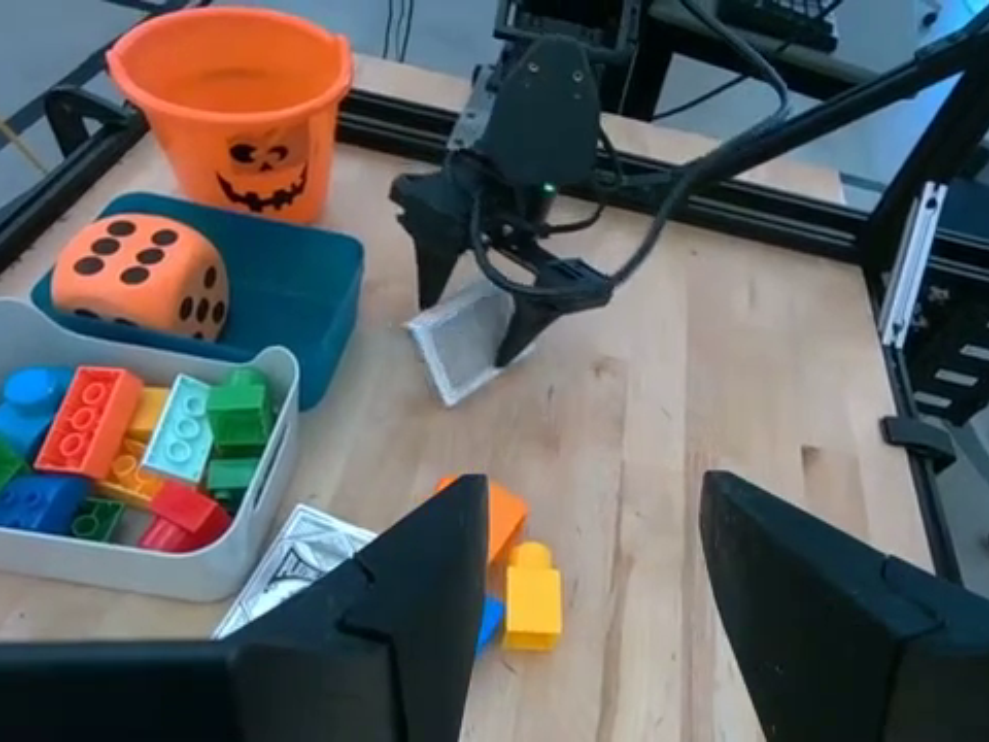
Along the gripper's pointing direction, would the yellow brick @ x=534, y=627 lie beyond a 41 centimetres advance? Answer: no
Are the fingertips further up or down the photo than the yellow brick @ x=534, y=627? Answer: up
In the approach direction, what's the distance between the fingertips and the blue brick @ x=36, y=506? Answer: 0.207 metres
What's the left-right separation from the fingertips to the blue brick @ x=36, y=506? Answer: 0.271 metres left
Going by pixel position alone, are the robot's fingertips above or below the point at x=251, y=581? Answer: above
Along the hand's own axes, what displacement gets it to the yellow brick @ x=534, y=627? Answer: 0.008 metres left; 0.199 metres down; 0.202 metres forward
